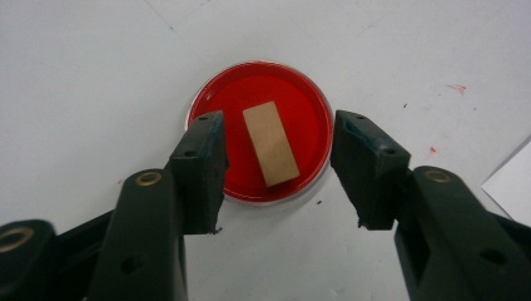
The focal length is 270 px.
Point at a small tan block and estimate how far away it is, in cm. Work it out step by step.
Pixel: (272, 143)
Endpoints: (258, 106), (283, 181)
Size in the image = √((283 - 258)² + (181 - 106)²) = 79 px
Actual size ≈ 3.4 cm
Depth = focal length × actual size / size in the image = 270 × 3.4 / 79 = 11.6 cm
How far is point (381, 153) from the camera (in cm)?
7.5
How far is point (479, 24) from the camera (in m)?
0.17
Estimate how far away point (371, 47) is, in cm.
16.8
